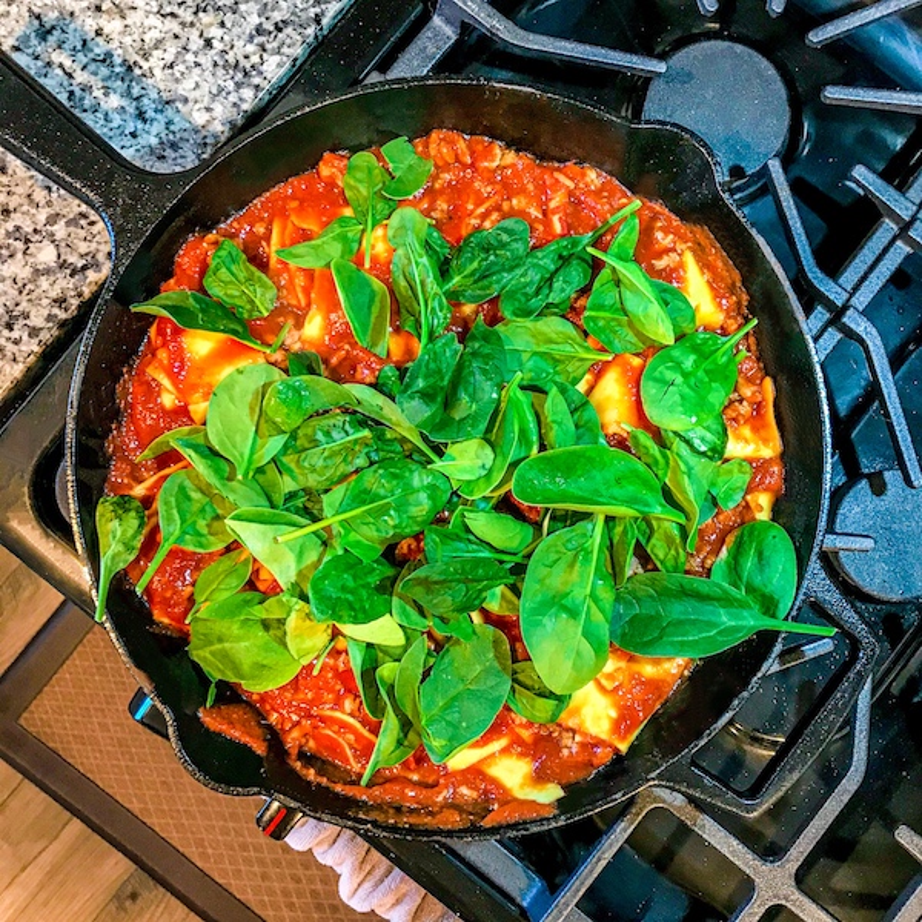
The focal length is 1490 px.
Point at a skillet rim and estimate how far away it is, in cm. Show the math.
Location: (384, 825)
Opposite edges: (311, 813), (581, 100)
Size in pixels = √((581 − 311)² + (813 − 100)²) = 762 px
Physical size ≈ 30.0 cm
Depth = focal length × physical size / size in pixels = 1490 × 30.0 / 762 = 58.7 cm
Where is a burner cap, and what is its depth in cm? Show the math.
Location: (724, 102)
Opposite edges: (667, 60), (784, 145)
Size in pixels = √((784 − 667)² + (145 − 60)²) = 145 px
Physical size ≈ 6.2 cm
Depth = focal length × physical size / size in pixels = 1490 × 6.2 / 145 = 63.7 cm
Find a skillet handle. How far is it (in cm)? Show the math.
Location: (804, 732)
Opposite edges: (724, 809), (862, 621)
Size in pixels = √((862 − 724)² + (809 − 621)²) = 233 px
Physical size ≈ 9.5 cm
Depth = focal length × physical size / size in pixels = 1490 × 9.5 / 233 = 60.8 cm
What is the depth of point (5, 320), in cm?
67.4
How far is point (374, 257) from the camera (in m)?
0.595
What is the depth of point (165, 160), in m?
0.679
